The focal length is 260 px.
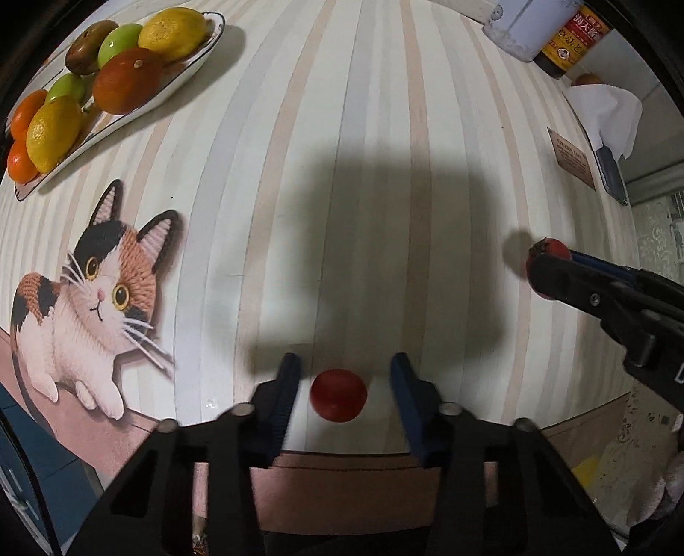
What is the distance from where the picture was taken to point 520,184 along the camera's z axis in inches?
5.88

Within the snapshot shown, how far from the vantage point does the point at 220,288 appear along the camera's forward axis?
12.5 centimetres

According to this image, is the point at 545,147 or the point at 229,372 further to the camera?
the point at 545,147

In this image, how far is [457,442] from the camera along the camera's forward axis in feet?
0.199

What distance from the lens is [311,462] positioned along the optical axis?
4.92 inches

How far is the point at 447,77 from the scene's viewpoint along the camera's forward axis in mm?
149

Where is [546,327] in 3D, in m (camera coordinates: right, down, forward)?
(0.144, 0.026, 0.145)

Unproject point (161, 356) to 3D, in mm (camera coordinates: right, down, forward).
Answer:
(-103, 37, 119)

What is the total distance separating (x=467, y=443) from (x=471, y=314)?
93 millimetres

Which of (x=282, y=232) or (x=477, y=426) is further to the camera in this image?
(x=282, y=232)

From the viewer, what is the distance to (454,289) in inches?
5.43

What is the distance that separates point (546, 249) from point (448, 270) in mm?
57

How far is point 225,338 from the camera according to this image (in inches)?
4.87

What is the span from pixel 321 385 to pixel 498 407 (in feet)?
0.388

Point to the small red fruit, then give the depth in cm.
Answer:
(339, 394), 11.0 cm

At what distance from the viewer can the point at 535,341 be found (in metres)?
0.144

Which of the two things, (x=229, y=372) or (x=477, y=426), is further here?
(x=229, y=372)

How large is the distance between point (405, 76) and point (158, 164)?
18.3 cm

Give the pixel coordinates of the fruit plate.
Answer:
(178, 80)
